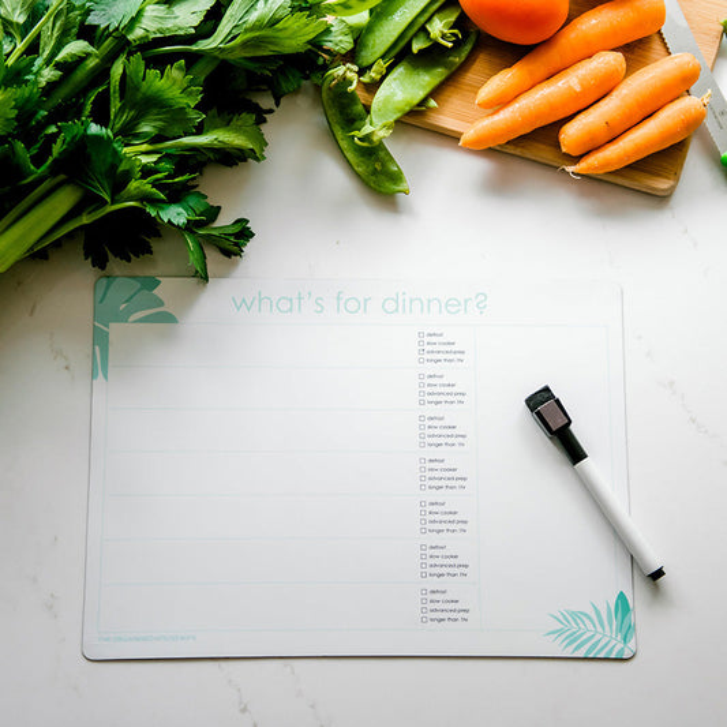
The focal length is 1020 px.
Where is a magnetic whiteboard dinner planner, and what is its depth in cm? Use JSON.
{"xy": [353, 469], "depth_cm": 59.4}
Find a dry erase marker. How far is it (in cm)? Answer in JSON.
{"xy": [592, 478], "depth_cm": 59.0}
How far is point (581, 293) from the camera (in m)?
0.61
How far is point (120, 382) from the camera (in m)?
0.59
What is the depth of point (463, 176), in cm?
61.8
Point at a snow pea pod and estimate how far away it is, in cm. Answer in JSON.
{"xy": [351, 124], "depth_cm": 60.6}
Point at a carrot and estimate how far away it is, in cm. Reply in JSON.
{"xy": [549, 101], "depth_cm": 59.4}
